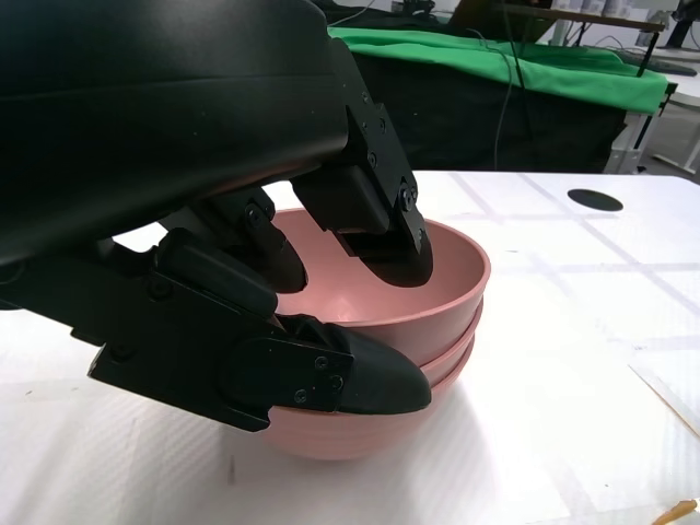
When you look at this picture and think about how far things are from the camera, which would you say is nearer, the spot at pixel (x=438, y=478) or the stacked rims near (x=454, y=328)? the stacked rims near (x=454, y=328)
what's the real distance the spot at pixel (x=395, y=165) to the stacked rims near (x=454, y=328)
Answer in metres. approx. 0.062 meters
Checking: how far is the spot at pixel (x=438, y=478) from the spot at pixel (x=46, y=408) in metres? approx. 0.177 meters
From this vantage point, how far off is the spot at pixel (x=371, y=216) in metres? approx. 0.120 meters
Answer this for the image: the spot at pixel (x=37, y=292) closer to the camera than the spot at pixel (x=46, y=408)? yes
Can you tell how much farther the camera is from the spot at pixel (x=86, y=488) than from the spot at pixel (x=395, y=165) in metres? approx. 0.041 meters
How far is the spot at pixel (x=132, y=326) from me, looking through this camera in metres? approx. 0.077 meters
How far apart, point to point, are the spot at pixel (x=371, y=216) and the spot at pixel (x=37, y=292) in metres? approx. 0.077 meters
